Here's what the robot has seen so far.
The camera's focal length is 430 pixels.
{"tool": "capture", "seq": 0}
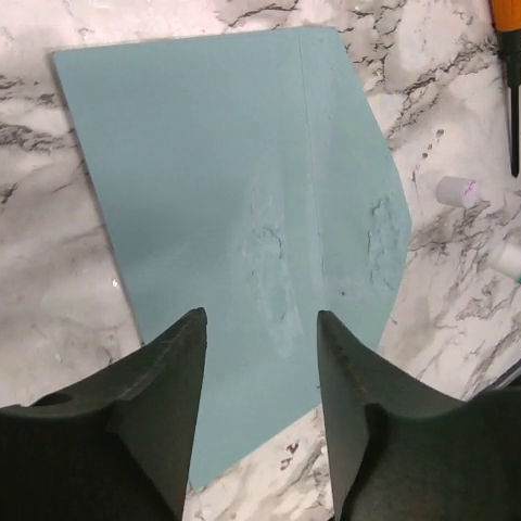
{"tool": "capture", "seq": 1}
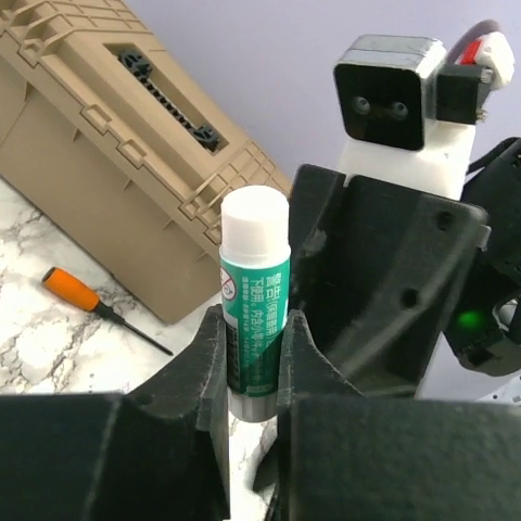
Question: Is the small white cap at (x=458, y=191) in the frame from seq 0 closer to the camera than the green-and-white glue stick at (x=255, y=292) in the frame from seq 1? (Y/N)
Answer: N.

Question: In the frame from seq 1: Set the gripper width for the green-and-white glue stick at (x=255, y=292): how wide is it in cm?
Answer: 1.9

